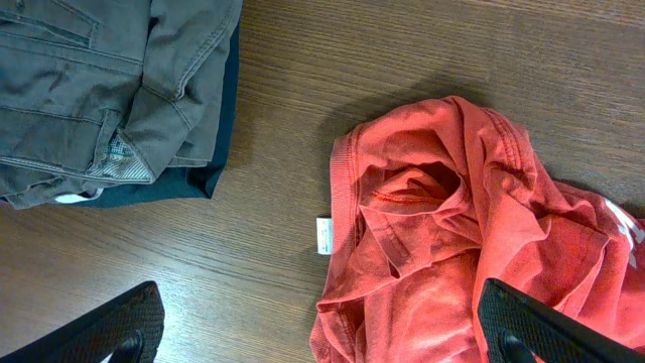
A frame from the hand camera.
To be in line with the red fabric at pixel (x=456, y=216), the fingertips should slide 4 inches to the right.
Depth-wise, along the approach, the black garment at pixel (x=182, y=182) lies in front of the fingers by 6 inches.
I need to move sideways to line up with the black garment at pixel (x=182, y=182), and the move is 4 inches to the left.
Along the gripper's pointing direction, the red fabric lies ahead of the fingertips by 6 inches.
